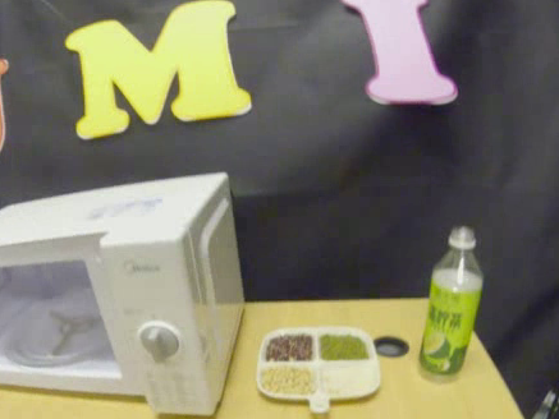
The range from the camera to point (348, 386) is 44.8 centimeters.
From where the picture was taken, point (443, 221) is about 75.8 centimeters away.
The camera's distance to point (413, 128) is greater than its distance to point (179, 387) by 34.3 centimeters.
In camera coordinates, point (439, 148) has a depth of 73.3 centimeters.
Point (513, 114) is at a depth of 69.2 centimeters.
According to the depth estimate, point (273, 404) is 43.3 centimeters from the camera.
